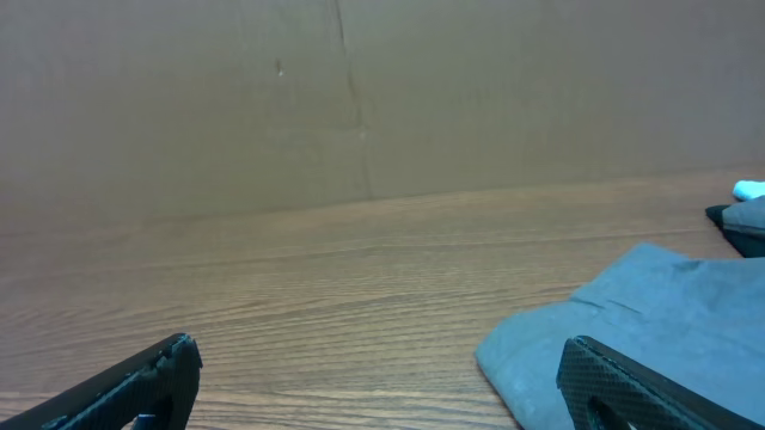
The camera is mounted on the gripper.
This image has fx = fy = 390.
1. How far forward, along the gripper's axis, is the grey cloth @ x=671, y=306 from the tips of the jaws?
roughly 7.8 inches
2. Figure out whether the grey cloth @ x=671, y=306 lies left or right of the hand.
right
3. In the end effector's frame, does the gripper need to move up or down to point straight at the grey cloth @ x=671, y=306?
down
